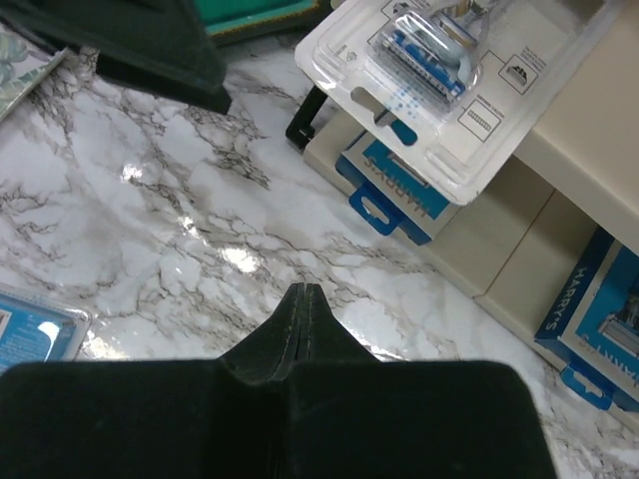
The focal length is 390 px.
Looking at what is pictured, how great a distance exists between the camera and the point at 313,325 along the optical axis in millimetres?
100

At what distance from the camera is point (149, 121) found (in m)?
0.403

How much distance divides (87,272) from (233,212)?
0.148m

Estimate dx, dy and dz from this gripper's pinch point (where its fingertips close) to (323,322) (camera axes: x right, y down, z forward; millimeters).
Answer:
(7, 2, -46)

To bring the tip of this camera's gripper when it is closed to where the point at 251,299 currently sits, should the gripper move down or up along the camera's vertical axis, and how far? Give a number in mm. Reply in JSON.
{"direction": "down", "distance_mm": 37}

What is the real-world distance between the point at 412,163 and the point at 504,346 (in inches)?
12.33

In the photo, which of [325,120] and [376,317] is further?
[325,120]

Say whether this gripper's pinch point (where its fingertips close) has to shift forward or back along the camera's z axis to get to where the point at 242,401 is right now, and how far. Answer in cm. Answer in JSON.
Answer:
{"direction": "back", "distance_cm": 10.4}

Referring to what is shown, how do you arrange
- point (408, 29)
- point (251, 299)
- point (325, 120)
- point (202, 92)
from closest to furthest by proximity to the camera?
point (408, 29) → point (202, 92) → point (251, 299) → point (325, 120)

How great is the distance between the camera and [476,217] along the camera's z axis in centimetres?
39.9

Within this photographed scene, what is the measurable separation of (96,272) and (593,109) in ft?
1.326

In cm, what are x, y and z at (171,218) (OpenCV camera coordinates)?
(-15.0, -2.3, 38.8)

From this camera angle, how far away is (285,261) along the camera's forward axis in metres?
0.394

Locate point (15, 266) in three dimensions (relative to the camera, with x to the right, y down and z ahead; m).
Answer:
(-0.287, 0.024, 0.362)

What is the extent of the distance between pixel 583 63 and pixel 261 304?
0.308 m

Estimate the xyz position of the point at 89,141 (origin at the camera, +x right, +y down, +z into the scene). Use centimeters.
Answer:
(-23.5, -10.1, 39.2)

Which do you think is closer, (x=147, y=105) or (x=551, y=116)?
(x=551, y=116)

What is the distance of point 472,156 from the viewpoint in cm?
17.3

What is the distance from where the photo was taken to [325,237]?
40.3 cm

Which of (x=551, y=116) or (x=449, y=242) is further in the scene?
(x=449, y=242)

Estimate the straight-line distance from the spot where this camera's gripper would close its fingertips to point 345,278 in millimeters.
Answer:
251

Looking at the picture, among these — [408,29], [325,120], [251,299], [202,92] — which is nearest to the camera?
[408,29]

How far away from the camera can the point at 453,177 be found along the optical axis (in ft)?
0.561

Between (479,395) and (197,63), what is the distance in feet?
0.567

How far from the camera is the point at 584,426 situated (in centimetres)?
40.0

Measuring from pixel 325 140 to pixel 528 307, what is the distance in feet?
0.859

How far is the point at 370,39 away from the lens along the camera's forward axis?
0.177 meters
